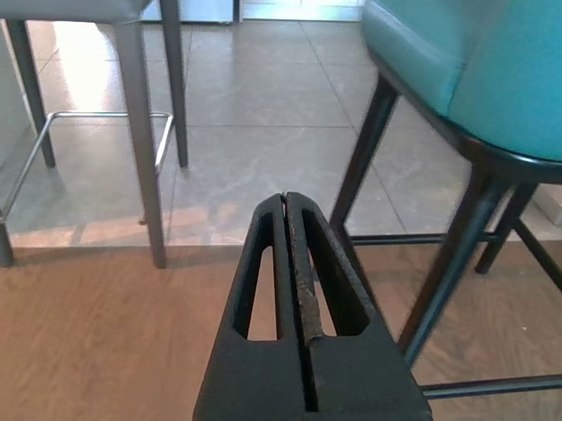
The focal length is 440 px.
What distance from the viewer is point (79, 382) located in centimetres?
77.3

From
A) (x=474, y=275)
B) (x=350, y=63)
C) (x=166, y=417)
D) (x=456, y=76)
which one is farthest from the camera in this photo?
(x=350, y=63)

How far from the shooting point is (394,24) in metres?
0.54

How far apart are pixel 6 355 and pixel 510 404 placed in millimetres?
950

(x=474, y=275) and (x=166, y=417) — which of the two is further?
(x=474, y=275)

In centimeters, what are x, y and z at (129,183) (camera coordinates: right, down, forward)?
(-43.7, -7.9, 125.4)

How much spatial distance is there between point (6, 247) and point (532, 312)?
1.18 m

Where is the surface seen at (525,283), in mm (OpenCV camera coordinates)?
(577, 174, 1071)

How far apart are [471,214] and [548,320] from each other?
66.0cm

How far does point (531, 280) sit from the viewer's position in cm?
108.1

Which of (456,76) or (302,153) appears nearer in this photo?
(456,76)

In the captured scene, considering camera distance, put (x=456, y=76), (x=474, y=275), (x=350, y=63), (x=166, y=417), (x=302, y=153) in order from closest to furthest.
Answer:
(x=456, y=76) → (x=166, y=417) → (x=474, y=275) → (x=302, y=153) → (x=350, y=63)

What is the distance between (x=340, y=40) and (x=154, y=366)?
2.04m

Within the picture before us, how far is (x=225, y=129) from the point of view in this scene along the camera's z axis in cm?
154.4

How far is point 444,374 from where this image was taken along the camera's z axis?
863 mm

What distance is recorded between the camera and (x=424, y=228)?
120.1 cm

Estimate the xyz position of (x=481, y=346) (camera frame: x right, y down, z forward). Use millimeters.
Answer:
(412, 280, 921)

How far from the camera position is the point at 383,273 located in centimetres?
105.9

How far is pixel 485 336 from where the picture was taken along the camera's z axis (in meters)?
0.94

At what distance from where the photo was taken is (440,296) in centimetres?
56.0

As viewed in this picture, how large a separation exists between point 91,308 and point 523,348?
0.90 m

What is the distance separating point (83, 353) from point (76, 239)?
1.105ft

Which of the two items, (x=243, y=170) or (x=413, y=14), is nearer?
(x=413, y=14)
